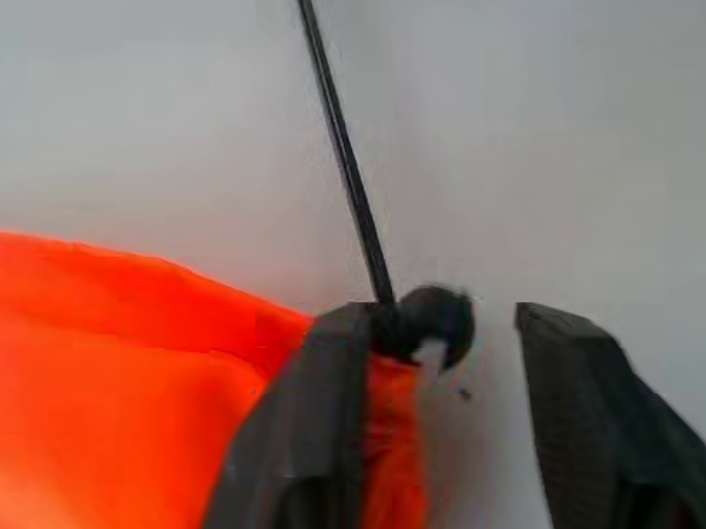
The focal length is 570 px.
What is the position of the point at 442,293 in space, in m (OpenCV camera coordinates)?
(0.017, 0.005, 0.105)

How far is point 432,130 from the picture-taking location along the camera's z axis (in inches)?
5.90

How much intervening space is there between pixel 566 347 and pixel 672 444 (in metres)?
0.019

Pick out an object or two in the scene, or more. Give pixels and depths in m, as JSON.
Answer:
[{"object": "small black bead", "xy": [430, 324], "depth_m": 0.101}]

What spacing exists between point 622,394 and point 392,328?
0.044 metres

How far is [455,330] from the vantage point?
4.00 inches

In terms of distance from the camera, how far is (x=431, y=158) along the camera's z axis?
0.145m

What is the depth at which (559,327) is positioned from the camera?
0.087 meters

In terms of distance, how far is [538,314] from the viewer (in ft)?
0.336

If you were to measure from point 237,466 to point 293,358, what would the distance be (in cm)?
1.7

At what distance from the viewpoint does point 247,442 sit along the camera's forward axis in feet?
0.225

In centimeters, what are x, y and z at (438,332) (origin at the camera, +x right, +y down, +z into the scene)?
(1.5, 1.2, 10.1)

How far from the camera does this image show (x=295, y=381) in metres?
0.073

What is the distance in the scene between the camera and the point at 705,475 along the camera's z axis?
6.0 cm
